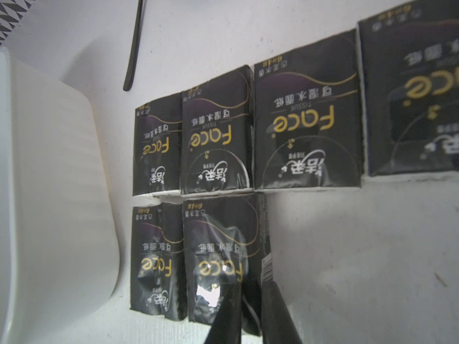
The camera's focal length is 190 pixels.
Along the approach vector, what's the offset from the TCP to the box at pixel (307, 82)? 0.029 meters.
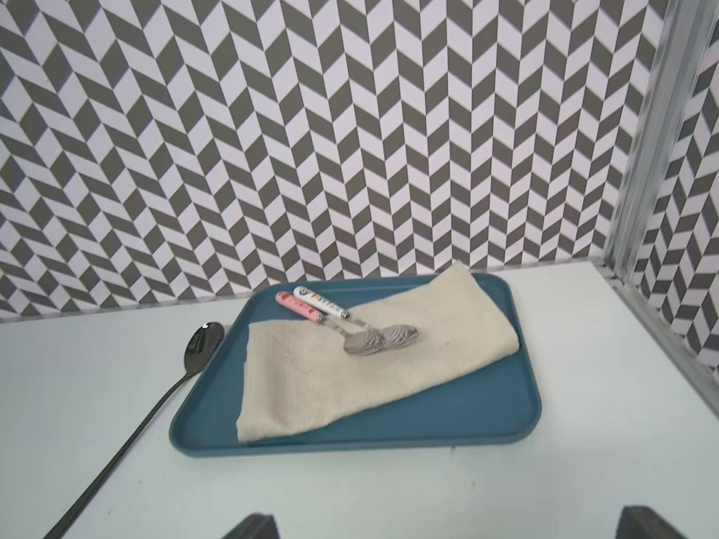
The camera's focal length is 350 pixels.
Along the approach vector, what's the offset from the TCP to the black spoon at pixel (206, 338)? 0.256 meters.
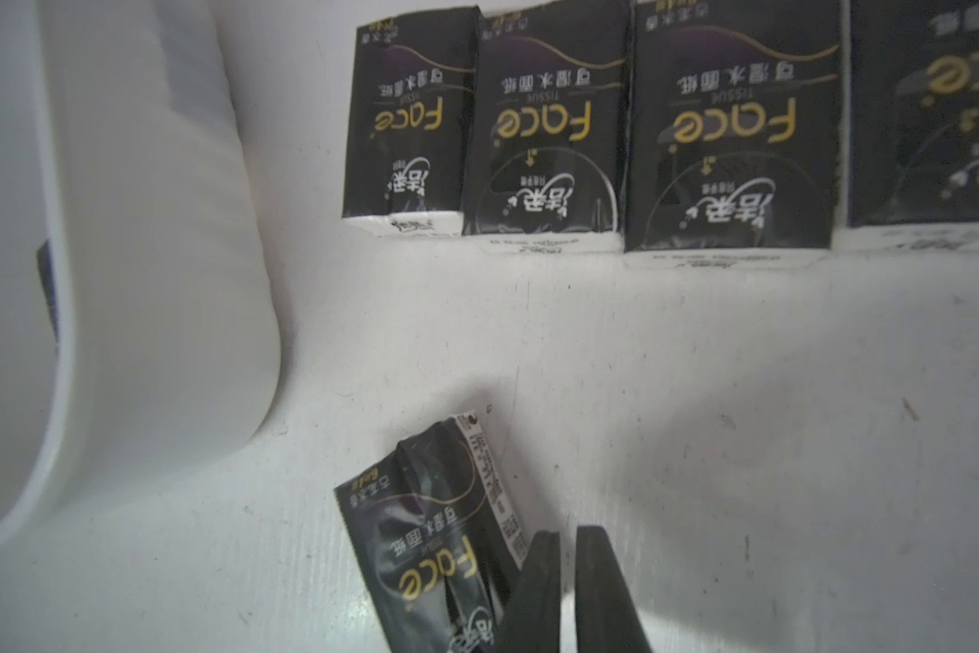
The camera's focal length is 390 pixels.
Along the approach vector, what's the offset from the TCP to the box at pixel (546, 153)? 0.050 meters.
